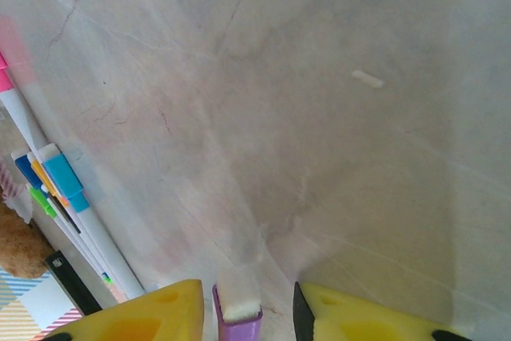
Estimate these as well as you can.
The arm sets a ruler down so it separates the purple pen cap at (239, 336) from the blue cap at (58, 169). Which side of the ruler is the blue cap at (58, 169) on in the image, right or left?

Left

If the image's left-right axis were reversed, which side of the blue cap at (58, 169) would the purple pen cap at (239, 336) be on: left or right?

Left

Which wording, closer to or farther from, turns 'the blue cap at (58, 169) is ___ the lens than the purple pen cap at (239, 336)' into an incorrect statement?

Closer to

